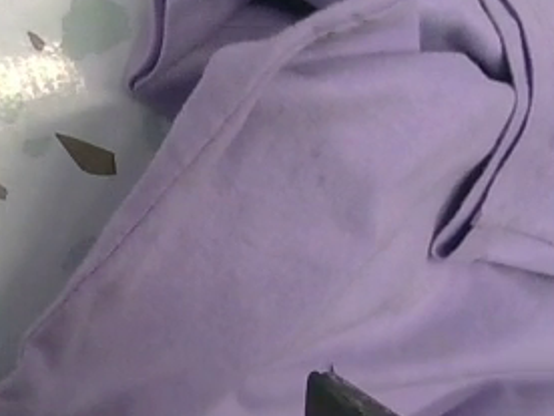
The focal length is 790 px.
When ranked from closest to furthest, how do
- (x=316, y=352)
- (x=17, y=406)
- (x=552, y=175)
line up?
1. (x=17, y=406)
2. (x=316, y=352)
3. (x=552, y=175)

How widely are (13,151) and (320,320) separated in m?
0.09

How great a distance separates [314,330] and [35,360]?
7.3 centimetres

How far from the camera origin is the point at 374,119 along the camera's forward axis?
193mm

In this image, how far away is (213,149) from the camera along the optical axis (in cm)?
17.1

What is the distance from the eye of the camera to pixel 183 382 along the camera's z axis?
0.18 m

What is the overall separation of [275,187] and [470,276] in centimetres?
10.4

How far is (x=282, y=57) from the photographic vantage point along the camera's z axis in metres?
0.17

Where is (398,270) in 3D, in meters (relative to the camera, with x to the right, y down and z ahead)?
(0.034, 0.018, 0.230)

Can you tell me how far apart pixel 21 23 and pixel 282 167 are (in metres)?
0.07

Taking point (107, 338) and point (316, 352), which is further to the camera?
point (316, 352)

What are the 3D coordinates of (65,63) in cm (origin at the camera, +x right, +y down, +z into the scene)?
(-5.3, -3.6, 19.4)

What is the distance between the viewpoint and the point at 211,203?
6.87 inches

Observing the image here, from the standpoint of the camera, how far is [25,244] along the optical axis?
18.5 cm

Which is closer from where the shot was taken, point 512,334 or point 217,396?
point 217,396

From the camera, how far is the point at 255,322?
0.18m

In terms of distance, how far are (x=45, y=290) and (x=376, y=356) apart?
0.333 feet

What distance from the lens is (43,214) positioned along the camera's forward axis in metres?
0.19

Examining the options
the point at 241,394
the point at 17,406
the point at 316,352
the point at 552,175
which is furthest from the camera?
the point at 552,175

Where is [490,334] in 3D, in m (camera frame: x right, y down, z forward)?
(0.068, 0.041, 0.266)

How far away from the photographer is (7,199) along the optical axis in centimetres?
18.2

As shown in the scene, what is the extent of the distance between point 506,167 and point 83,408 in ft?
0.46

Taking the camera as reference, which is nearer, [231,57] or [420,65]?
[231,57]
